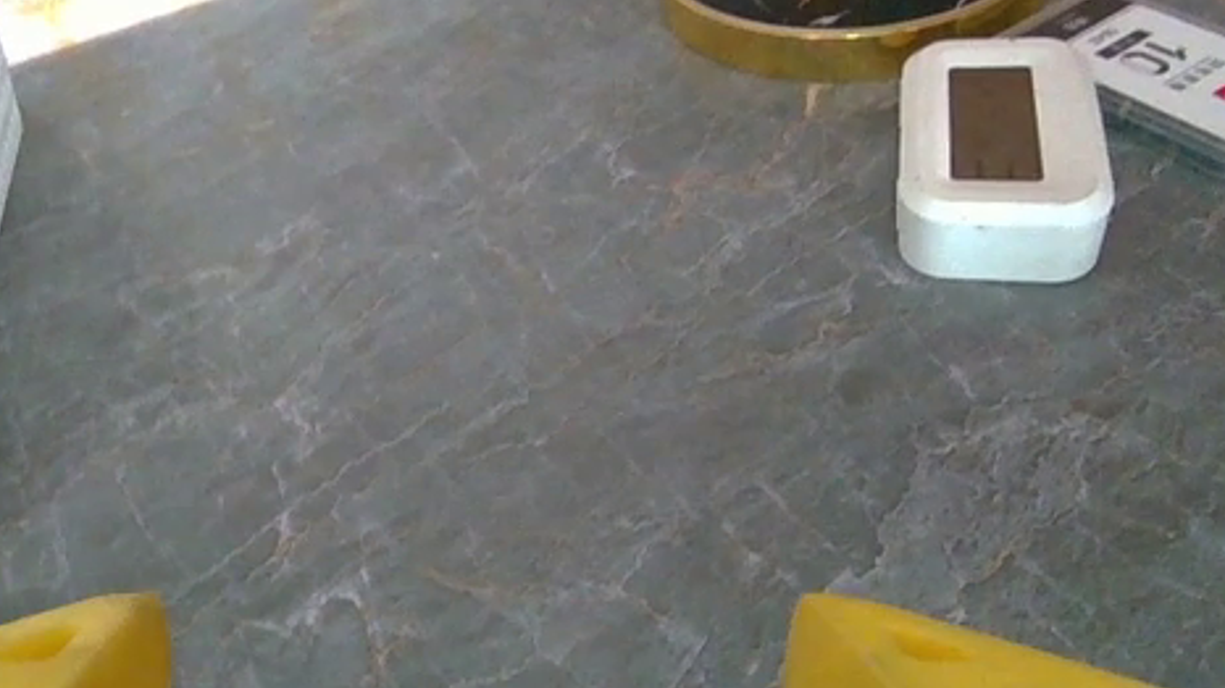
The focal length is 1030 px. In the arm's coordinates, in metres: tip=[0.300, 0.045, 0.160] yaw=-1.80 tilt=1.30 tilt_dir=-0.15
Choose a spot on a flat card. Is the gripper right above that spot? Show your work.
Flat card: pixel (1176, 72)
Where the gripper would land: below the picture
Error right in the picture ≈ 0.195 m
Error up in the picture ≈ 0.237 m
Picture right, in the arm's axes = (cos(yaw), sin(yaw)) = (cos(-1.80), sin(-1.80)) = (-0.227, -0.974)
Picture up, in the arm's axes = (-sin(yaw), cos(yaw)) = (0.974, -0.227)
Move = error right × picture right + error up × picture up = 0.195 × (-0.227, -0.974) + 0.237 × (0.974, -0.227) = (0.187, -0.244) m
New position = tip + move = (0.300, 0.045) + (0.187, -0.244) = (0.487, -0.199) m
Distance to move = √(0.187² + (-0.244)²) = 0.307 m
Lined up (within 0.02 m)? 0.307 ≥ 0.02, so no
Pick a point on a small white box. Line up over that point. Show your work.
Small white box: pixel (1005, 153)
Where the gripper would land: below the picture
Error right in the picture ≈ 0.126 m
Error up in the picture ≈ 0.196 m
Picture right, in the arm's axes = (cos(yaw), sin(yaw)) = (cos(-1.80), sin(-1.80)) = (-0.227, -0.974)
Picture up, in the arm's axes = (-sin(yaw), cos(yaw)) = (0.974, -0.227)
Move = error right × picture right + error up × picture up = 0.126 × (-0.227, -0.974) + 0.196 × (0.974, -0.227) = (0.162, -0.167) m
New position = tip + move = (0.300, 0.045) + (0.162, -0.167) = (0.462, -0.122) m
Distance to move = √(0.162² + (-0.167)²) = 0.233 m
Lined up already (within 0.02 m)? 0.233 ≥ 0.02, so no
